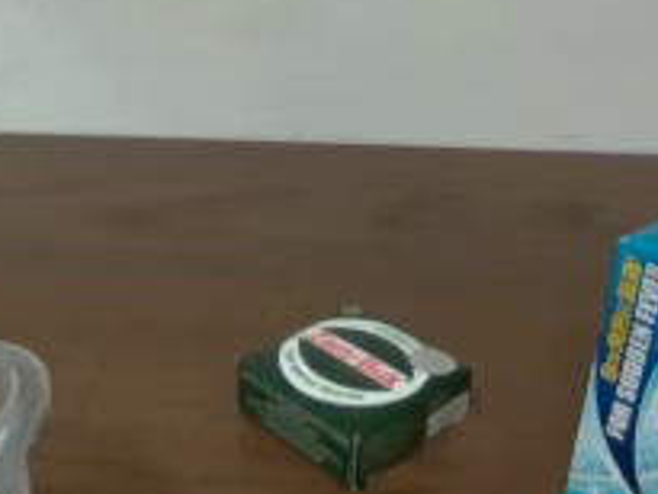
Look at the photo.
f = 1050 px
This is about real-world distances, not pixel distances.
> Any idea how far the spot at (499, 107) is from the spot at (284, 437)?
0.296 meters
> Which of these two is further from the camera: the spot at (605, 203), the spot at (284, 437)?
the spot at (605, 203)
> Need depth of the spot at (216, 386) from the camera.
0.414 meters
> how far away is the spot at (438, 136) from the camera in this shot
0.618 meters
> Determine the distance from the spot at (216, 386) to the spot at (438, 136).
0.261 meters
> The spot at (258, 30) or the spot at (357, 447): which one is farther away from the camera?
the spot at (258, 30)
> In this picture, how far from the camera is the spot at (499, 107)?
0.609 meters
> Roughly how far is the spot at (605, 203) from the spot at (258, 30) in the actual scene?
0.213 meters
